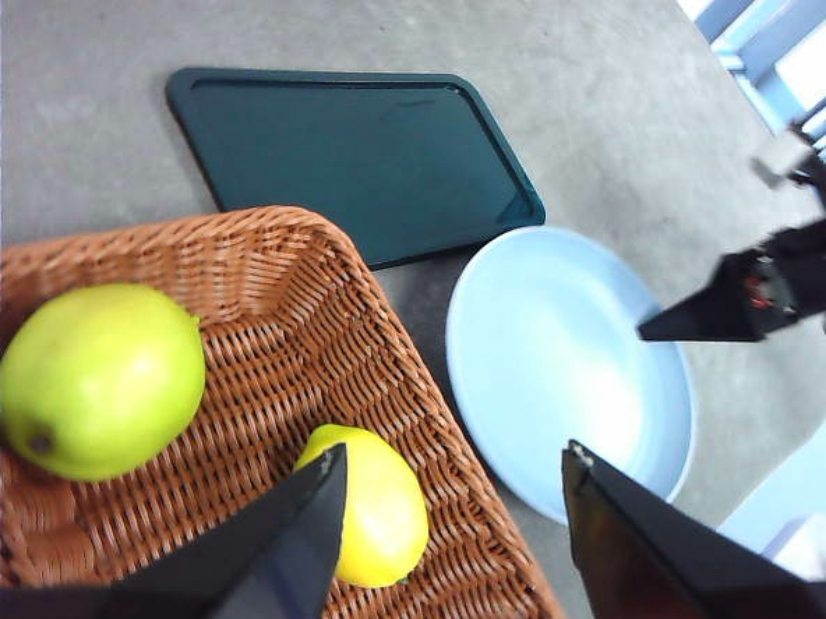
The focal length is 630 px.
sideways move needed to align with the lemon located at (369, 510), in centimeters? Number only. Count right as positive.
-4
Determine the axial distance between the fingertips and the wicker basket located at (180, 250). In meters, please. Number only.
0.18
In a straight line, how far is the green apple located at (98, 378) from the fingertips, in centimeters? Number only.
17
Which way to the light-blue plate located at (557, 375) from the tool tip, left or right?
right
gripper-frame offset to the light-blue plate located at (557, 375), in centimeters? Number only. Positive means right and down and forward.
7, 12, 32
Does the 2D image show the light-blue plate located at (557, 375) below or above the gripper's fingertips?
Above.
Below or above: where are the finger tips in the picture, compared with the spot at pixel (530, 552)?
Above.
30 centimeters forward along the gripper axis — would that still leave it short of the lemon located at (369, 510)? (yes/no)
No.
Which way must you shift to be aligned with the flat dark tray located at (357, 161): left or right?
left
